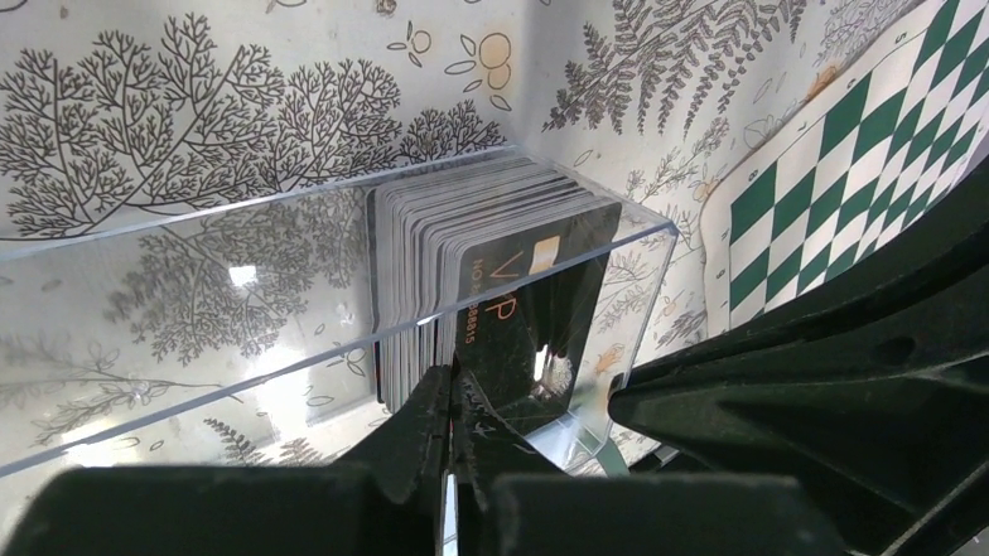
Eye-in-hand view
Tell me the gap between the fingertips and the chequered board near 853,170. In centimeters, please.
Answer:
Measured at the fingertips, my distance to the chequered board near 853,170 is 34.5 cm.
